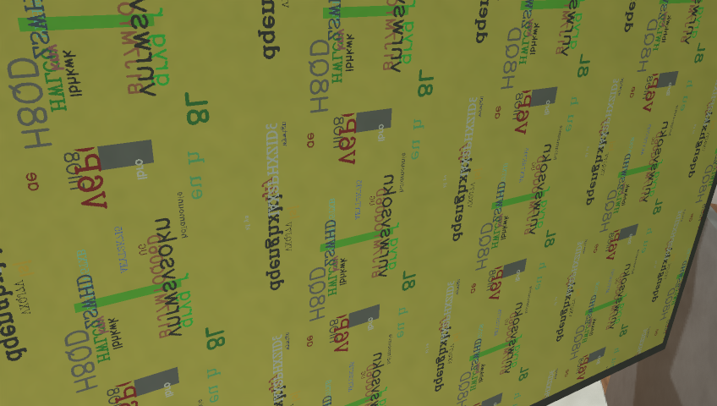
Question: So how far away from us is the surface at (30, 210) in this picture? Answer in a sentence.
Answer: It's 24.2 centimetres away.

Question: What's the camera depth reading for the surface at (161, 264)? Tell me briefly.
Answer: Maybe 28.1 centimetres.

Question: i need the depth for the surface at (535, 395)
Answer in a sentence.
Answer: It's roughly 50.4 centimetres from the lens.

